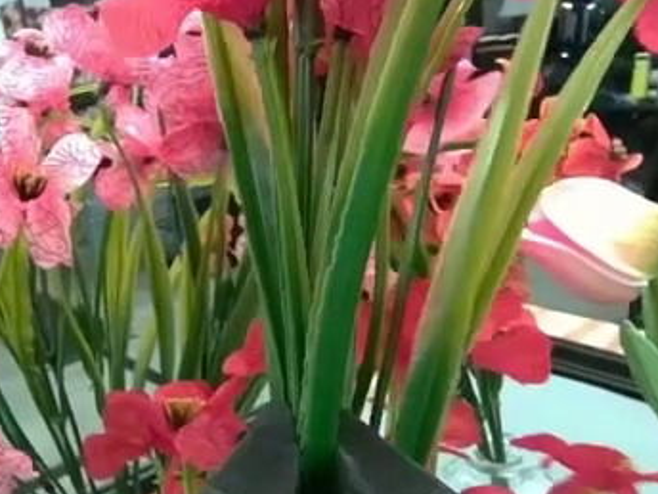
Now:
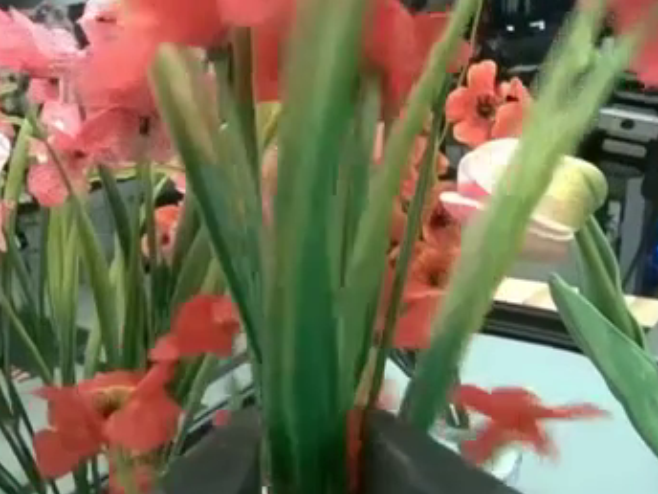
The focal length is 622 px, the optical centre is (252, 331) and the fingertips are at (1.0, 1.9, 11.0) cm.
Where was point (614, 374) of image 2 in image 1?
out of view
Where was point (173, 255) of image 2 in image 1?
[238, 272]
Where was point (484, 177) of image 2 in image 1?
[559, 216]
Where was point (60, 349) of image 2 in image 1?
[112, 352]
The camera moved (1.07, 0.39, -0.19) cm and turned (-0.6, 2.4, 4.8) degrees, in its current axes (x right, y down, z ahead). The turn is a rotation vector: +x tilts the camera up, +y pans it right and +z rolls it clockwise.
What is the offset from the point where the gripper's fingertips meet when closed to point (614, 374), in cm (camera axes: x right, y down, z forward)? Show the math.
Same point in image 1: out of view, so can't triangulate
Depth by eye ≈ 19.1 cm
Right of the camera = (x - centre x) * depth / focal length = (614 - 252) * 19.1 / 622 = 11.1 cm
Down from the camera = (y - centre y) * depth / focal length = (374 - 331) * 19.1 / 622 = 1.3 cm
Offset = (right, down, depth) - fingertips = (11.1, 1.3, 19.1) - (1.0, 1.9, 11.0) = (10.1, -0.6, 8.1) cm
Would closing now pinch that exact spot? no
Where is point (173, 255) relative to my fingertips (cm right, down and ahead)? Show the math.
Same point in image 1: (238, 272)
Lens distortion: small
Without the rotation = (238, 272) rotated by (0.6, -2.4, -4.8) degrees = (207, 268)
Parallax in x = 207 - 173 = 34 px
Pixels from centre = 207 - 252 = -45 px
Depth = (focal length * move right - pixels from centre * move ahead) / parallax = (622 * 1.07 - (-45) * (-0.19)) / 34 = (665.54 - 8.55) / 34 = 656.99 / 34 = 19.3 cm
Right of the camera = (x - centre x) * depth / focal length = (173 - 252) * 19.3 / 622 = -2.5 cm
Down from the camera = (y - centre y) * depth / focal length = (255 - 331) * 19.3 / 622 = -2.4 cm
Offset = (right, down, depth) - fingertips = (-2.5, -2.4, 19.3) - (1.0, 1.9, 11.0) = (-3.5, -4.3, 8.3) cm
Would closing now pinch that exact spot? no
